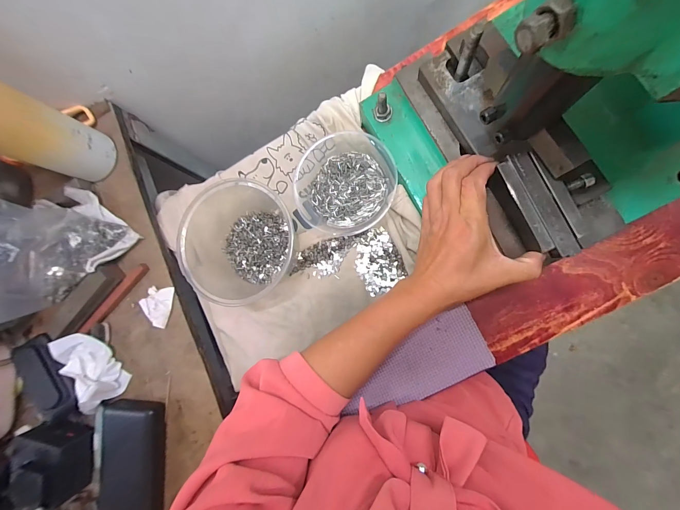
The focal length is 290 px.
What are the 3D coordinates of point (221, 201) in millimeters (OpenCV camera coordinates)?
(-163, -73, 399)

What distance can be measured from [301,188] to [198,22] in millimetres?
241

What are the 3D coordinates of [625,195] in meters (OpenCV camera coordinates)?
(0.281, -0.059, 0.286)

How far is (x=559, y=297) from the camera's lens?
13.63 inches

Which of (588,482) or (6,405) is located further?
(588,482)

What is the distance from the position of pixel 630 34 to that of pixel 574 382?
3.991 ft

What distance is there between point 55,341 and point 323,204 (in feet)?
1.208

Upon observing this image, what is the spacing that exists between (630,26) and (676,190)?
10.69 inches

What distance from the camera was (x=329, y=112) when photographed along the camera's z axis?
0.390 meters

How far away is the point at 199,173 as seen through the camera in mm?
578

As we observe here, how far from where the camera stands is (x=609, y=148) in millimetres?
285

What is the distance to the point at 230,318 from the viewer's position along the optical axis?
38.3 cm

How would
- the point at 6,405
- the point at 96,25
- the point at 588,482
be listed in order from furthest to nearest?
the point at 588,482
the point at 6,405
the point at 96,25

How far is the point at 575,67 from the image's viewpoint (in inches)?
5.60

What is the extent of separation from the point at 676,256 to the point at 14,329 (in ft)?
2.737

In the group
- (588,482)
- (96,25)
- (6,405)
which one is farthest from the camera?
(588,482)

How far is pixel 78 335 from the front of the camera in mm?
368

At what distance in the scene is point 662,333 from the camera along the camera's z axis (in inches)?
37.90

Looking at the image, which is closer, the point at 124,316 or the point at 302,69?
the point at 124,316

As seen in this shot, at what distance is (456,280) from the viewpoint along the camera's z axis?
256mm

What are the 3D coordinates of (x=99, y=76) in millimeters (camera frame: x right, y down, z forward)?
(-323, -239, 389)

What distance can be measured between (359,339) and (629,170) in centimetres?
30.7

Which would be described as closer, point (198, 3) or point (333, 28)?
point (198, 3)
